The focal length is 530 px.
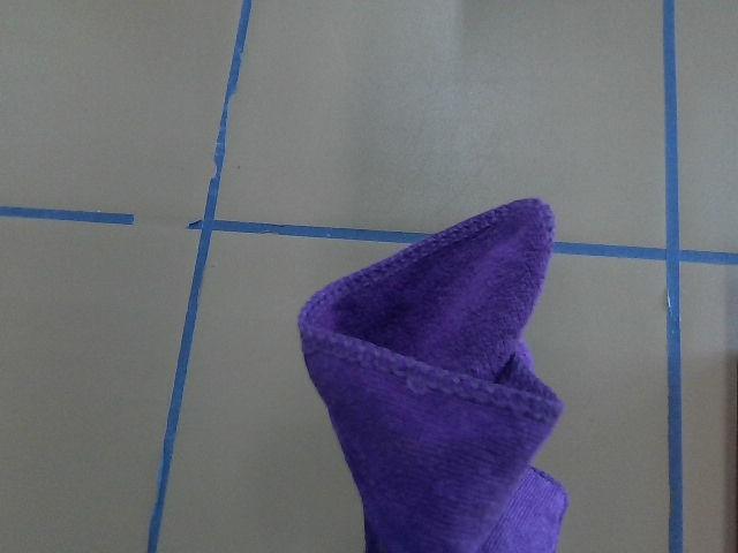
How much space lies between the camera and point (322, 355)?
0.12m

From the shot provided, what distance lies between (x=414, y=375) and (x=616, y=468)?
1.187ft

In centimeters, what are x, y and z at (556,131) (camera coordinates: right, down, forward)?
(16.3, -12.5, 46.7)

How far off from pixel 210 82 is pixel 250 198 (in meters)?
0.13

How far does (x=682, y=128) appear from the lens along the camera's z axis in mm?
457

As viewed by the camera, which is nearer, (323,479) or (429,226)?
(323,479)

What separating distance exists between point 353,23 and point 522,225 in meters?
0.44

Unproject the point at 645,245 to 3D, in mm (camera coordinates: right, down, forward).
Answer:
(227, -24, 440)

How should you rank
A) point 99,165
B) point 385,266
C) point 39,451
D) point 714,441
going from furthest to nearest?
point 99,165 > point 39,451 > point 714,441 > point 385,266

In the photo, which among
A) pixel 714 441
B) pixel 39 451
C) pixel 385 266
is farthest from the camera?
pixel 39 451

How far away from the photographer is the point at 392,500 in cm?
12.6

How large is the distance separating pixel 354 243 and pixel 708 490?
33.4 centimetres

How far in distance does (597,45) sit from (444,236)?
1.425 feet

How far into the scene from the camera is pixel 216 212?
482mm

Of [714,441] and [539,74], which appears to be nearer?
[714,441]

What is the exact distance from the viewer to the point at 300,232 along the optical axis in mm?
472

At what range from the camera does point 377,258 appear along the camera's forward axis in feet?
1.51

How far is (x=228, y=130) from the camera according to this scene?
497 mm

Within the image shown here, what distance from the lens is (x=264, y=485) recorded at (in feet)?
1.41

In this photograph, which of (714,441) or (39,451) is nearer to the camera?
(714,441)

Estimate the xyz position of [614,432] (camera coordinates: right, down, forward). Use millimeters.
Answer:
(189, 123, 413)

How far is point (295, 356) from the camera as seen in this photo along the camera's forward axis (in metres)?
0.45

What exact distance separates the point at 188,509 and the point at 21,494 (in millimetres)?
147
